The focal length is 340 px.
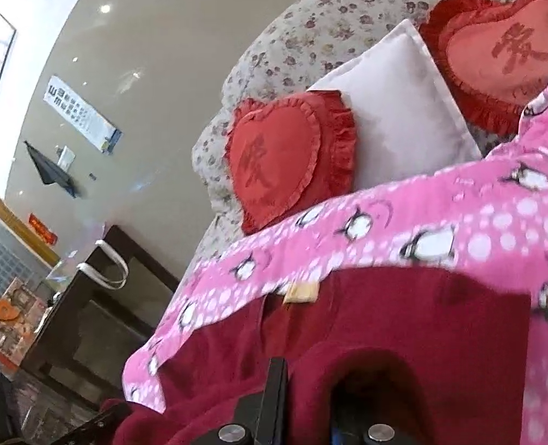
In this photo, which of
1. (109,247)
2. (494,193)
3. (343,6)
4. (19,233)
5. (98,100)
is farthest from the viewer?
(19,233)

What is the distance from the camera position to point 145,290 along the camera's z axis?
2.162 m

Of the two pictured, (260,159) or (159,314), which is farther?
(159,314)

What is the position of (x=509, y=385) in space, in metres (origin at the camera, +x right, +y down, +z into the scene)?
(0.131, 0.085, 0.137)

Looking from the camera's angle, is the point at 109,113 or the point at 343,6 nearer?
the point at 343,6

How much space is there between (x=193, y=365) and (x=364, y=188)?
0.451 meters

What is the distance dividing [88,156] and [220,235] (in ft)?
3.528

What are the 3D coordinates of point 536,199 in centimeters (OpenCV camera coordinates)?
(20.3, -2.9, 20.5)

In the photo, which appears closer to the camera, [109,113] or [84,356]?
[109,113]

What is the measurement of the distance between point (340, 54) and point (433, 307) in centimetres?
71.3

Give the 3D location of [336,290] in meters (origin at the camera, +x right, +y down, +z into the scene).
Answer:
(0.054, 0.059, 0.284)

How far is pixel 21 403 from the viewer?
1.527 m

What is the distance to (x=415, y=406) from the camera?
89mm

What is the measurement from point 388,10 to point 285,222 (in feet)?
1.880

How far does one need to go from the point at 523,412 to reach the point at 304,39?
2.805 feet

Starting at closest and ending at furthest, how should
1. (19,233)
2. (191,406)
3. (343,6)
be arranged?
(191,406) < (343,6) < (19,233)

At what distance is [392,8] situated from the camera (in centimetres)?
63.7

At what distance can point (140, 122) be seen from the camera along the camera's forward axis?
4.537 feet

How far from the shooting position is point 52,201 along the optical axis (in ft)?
6.075

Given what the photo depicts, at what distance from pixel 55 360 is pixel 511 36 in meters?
2.029

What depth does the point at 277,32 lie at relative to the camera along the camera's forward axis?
795 mm

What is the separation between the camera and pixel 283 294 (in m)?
0.354

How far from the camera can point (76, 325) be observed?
57.35 inches
